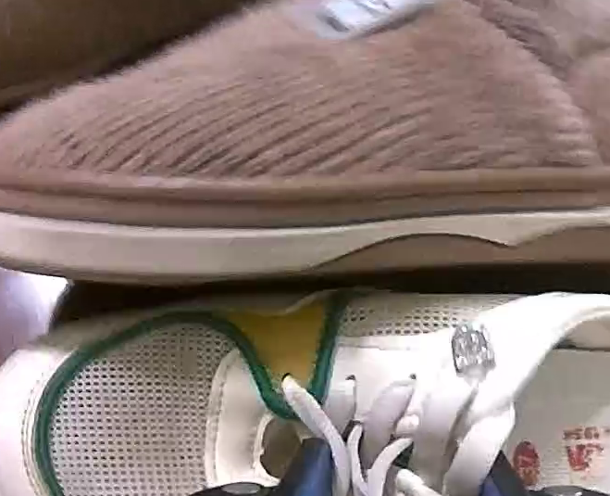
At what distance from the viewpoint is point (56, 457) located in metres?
0.14

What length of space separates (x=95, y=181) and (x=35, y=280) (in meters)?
0.12

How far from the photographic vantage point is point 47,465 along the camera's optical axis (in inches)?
5.36

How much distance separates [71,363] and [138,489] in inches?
1.18

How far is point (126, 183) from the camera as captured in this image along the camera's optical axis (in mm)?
147

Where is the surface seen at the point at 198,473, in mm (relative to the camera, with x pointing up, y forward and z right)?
(-46, 136, -23)

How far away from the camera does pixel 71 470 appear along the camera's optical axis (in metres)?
0.14

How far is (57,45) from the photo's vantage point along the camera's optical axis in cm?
25.8

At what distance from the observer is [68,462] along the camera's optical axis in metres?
0.14

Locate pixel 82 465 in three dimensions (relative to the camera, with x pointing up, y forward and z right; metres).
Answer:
(-0.045, 0.137, -0.048)

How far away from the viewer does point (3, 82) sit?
26.4cm

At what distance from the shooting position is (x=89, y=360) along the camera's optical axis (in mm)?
142

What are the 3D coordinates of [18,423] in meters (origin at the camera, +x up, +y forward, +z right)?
(-0.037, 0.139, -0.063)

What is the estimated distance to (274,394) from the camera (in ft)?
0.44
